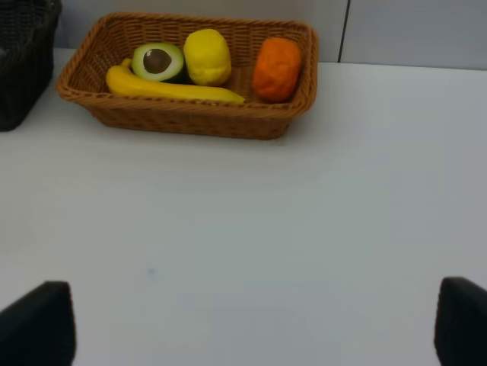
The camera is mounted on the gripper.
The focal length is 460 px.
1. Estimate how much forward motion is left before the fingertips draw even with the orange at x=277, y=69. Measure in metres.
0.447 m or so.
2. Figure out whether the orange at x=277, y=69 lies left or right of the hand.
Hmm, right.
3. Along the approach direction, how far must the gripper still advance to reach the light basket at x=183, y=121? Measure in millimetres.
The light basket at x=183, y=121: 427 mm.
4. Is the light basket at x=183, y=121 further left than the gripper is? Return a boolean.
true
